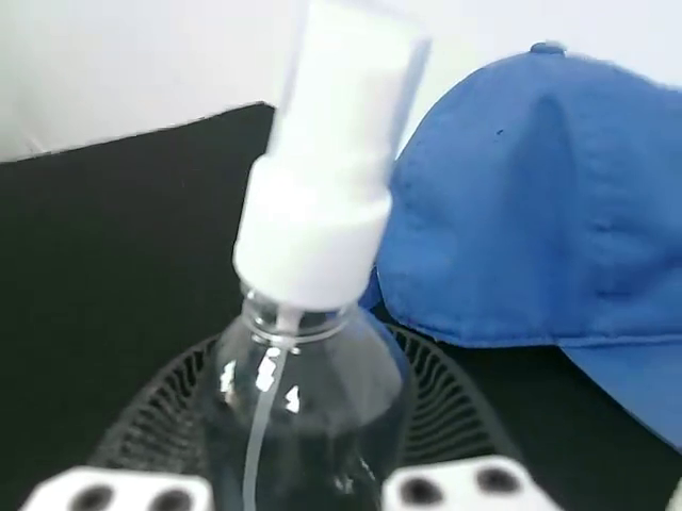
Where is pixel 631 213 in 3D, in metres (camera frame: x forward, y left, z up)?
(0.191, -0.117, 0.015)

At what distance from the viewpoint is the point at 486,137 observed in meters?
0.214

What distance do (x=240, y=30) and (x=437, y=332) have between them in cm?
41.2

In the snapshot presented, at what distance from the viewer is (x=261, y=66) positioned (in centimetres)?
51.1

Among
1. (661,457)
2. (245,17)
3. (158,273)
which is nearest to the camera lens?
(661,457)

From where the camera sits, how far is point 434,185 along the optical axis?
225 millimetres

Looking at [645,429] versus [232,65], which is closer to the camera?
[645,429]

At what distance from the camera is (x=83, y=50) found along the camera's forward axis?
0.670m

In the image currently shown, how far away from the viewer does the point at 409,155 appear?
0.240 meters

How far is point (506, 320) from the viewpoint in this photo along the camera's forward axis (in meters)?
0.213

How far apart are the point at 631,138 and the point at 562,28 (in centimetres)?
20.1

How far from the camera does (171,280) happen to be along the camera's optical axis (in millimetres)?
248

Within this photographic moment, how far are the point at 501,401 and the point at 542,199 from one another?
0.280 feet

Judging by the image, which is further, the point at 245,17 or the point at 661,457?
the point at 245,17

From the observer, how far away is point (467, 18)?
0.382 m

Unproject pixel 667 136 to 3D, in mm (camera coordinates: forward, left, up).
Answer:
(194, -134, 46)

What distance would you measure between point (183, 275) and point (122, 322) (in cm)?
4.0

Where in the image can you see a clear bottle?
[310, 405]

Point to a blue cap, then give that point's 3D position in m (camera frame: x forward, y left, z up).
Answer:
[533,213], at (0.203, -0.083, 0.016)
